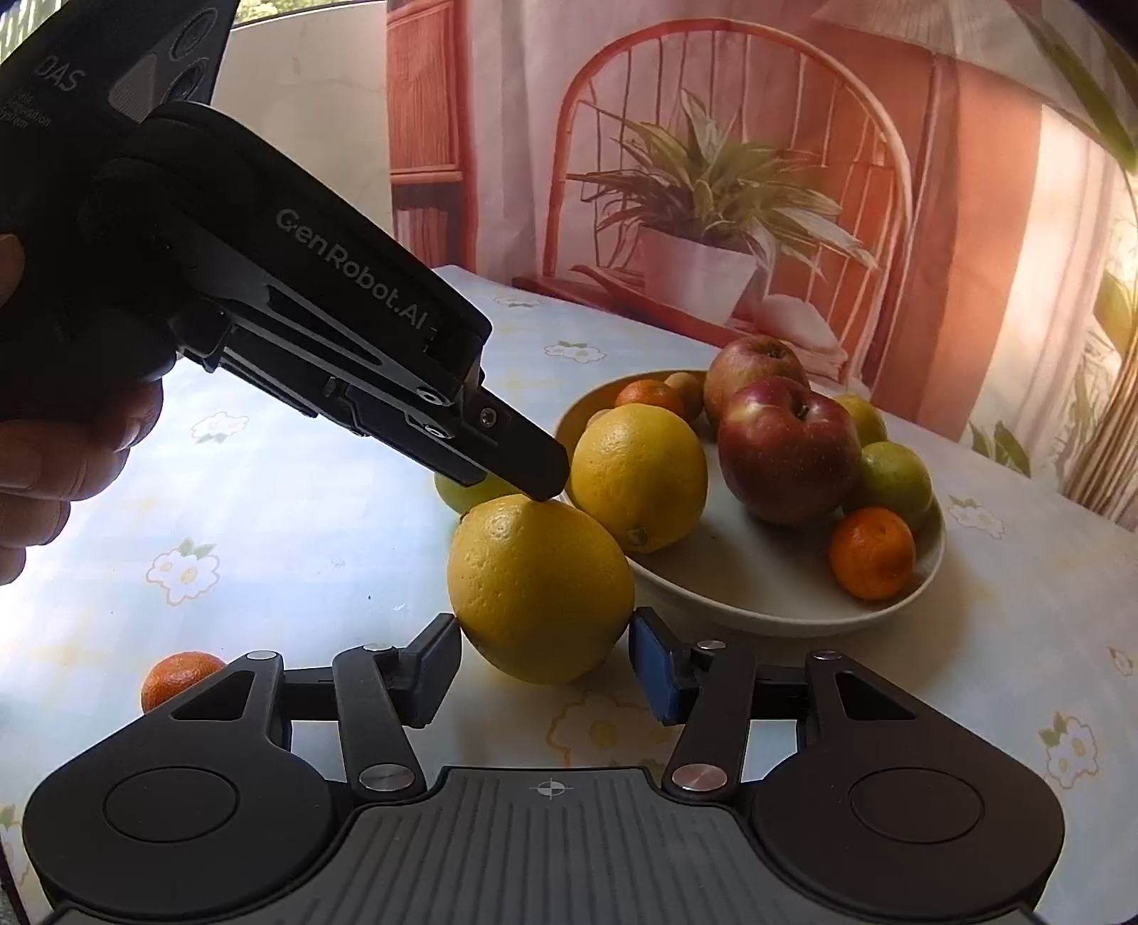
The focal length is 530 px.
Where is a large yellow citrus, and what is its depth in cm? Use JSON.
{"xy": [539, 583], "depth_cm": 12.4}
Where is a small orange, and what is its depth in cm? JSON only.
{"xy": [871, 544], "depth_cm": 18.0}
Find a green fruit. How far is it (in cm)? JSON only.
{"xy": [895, 477], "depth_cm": 20.0}
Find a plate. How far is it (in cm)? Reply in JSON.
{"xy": [745, 573], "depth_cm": 20.8}
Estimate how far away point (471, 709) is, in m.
0.165
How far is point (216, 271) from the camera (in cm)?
8.0
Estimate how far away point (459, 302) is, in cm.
9.4
